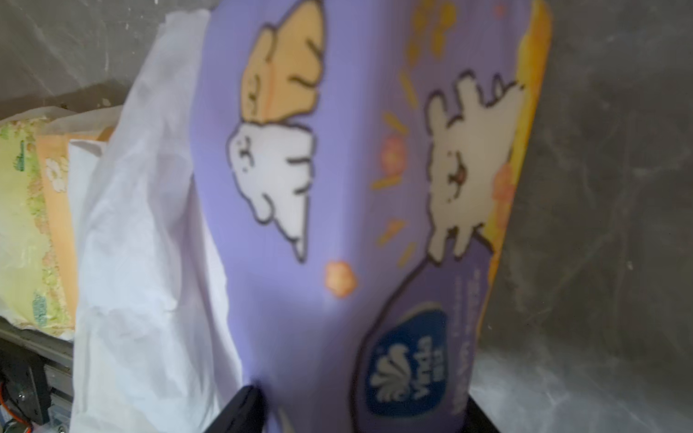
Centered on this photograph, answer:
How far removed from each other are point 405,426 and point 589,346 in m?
0.088

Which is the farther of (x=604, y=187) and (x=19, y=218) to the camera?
(x=19, y=218)

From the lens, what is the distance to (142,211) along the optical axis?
4.12 inches

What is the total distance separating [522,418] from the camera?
127mm

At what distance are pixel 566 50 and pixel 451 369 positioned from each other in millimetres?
103

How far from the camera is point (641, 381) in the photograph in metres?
0.109

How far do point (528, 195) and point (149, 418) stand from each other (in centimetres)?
17.1

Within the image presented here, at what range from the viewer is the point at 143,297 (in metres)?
0.113

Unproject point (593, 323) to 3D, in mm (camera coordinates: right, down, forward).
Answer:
(90, 36, 112)

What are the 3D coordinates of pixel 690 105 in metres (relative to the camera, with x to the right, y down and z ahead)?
(0.104, -0.031, 0.094)

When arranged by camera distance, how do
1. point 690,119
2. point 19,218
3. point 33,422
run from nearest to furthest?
1. point 690,119
2. point 19,218
3. point 33,422

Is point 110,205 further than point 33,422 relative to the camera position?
No

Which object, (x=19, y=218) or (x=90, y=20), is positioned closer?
(x=19, y=218)

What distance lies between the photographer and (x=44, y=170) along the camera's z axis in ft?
0.500

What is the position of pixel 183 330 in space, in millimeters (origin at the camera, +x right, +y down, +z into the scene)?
(-60, 39, 113)

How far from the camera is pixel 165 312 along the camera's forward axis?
0.111 meters

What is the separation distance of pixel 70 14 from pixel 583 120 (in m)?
0.298

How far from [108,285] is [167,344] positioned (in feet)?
0.100

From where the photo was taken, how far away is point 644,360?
10.8 centimetres

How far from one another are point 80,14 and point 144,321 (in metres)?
0.206

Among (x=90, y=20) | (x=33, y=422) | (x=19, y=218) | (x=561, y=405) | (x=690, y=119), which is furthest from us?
(x=33, y=422)

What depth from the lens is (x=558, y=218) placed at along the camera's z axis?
11.3 cm

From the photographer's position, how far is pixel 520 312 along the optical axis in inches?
4.80
